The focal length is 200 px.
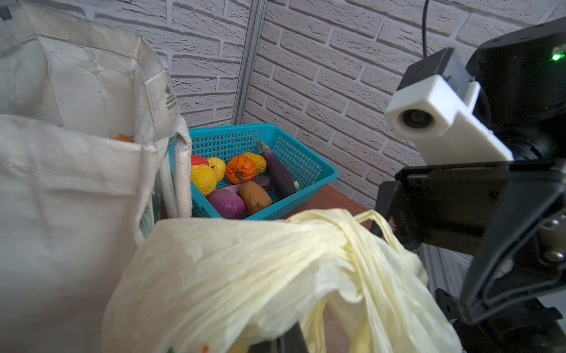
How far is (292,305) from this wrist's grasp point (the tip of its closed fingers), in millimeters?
30

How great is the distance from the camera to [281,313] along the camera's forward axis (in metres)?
0.065

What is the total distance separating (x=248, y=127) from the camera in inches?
21.43

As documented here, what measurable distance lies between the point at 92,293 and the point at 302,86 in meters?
0.654

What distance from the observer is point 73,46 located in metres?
0.268

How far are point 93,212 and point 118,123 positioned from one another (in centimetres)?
28.0

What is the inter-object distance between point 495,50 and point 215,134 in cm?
45.5

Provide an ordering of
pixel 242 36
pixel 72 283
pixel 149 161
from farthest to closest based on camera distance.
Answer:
pixel 242 36 > pixel 72 283 > pixel 149 161

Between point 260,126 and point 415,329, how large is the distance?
1.786 ft

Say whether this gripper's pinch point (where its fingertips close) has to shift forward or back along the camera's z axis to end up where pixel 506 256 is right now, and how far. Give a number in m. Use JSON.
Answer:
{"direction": "forward", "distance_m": 0.018}

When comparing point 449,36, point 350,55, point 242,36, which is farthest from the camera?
point 242,36

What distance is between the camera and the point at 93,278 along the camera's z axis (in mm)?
157

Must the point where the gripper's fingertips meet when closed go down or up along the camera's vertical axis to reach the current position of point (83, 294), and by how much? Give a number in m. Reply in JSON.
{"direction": "down", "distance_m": 0.033}

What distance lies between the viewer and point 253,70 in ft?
2.308

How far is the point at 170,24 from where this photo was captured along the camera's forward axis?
17.48 inches

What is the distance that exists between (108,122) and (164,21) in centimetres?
25.5

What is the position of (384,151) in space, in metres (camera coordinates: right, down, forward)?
(0.321, -0.091, 0.600)

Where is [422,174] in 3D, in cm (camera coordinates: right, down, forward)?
(13.0, -0.8, 17.8)

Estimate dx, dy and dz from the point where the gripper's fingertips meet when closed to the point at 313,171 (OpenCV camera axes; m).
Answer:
(0.099, -0.084, 0.457)

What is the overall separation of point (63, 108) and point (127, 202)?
299 millimetres

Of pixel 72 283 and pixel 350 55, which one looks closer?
pixel 72 283

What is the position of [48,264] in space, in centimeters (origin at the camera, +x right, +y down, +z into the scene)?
(-16.2, 5.3, 14.0)

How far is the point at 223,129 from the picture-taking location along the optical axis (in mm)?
490

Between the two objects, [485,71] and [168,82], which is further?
[168,82]

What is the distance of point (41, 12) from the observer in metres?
0.239

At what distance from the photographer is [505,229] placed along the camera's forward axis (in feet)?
0.377

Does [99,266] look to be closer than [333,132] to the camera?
Yes
